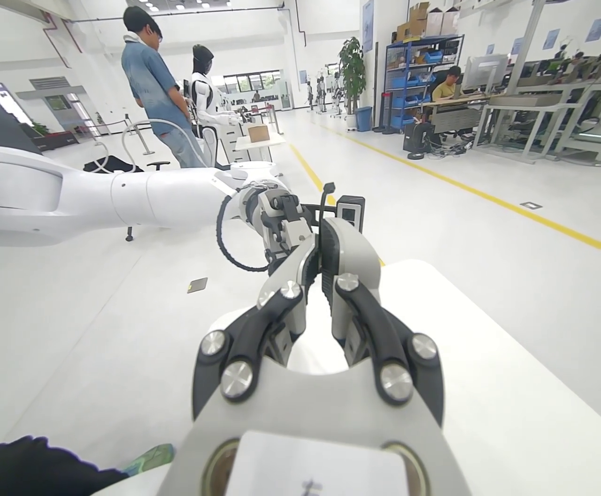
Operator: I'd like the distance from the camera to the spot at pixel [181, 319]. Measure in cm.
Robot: 135.7 centimeters
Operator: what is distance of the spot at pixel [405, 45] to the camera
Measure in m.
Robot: 3.987 meters
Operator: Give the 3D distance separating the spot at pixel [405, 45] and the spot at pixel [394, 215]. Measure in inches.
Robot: 156.6 inches
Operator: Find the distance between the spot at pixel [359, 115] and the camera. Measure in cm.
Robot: 501.4 centimeters
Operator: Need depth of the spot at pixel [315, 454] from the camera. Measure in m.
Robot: 0.045 meters
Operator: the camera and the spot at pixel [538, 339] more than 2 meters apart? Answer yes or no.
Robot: No
